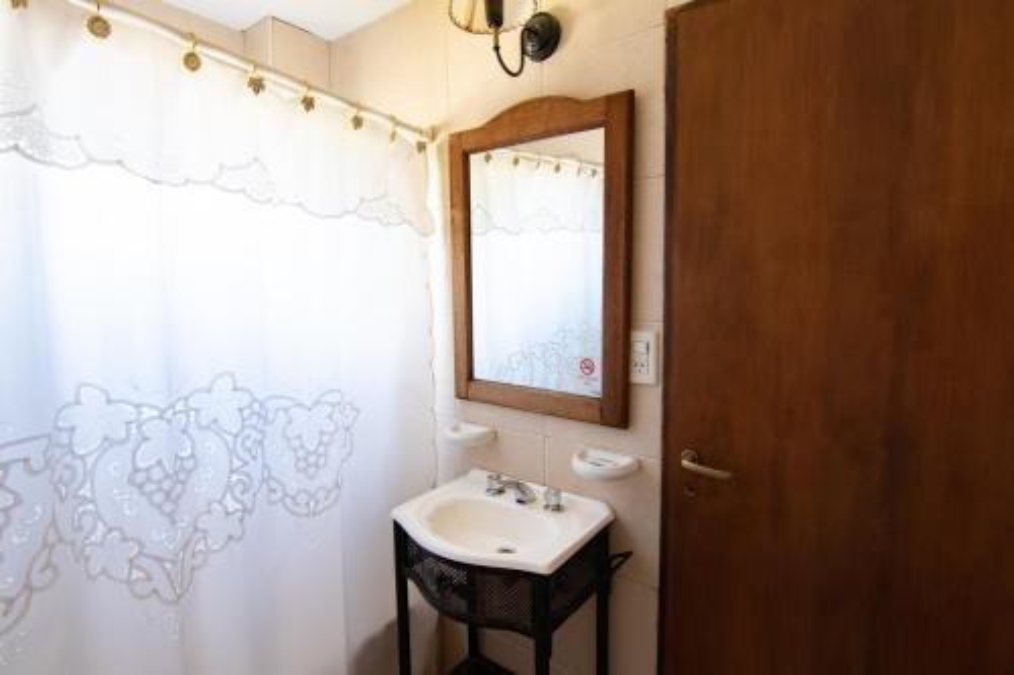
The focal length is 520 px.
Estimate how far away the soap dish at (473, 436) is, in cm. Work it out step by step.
Endpoints: (444, 434), (496, 434)
True span: about 16.5 cm
Span in the image = 496 - 444 = 52 px
Distance from the camera = focal length * true span / span in the image = 520 * 16.5 / 52 = 165.0 cm
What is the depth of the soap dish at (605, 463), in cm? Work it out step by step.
Endpoints: (571, 460), (639, 468)
True span: about 17.9 cm
Span in the image = sqrt((639 - 571)^2 + (468 - 460)^2) = 68 px
Distance from the camera = focal length * true span / span in the image = 520 * 17.9 / 68 = 136.9 cm
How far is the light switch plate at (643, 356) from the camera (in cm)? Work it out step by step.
Endpoints: (644, 328), (644, 385)
True span: about 14.2 cm
Span in the image = 385 - 328 = 57 px
Distance from the camera = focal length * true span / span in the image = 520 * 14.2 / 57 = 129.5 cm
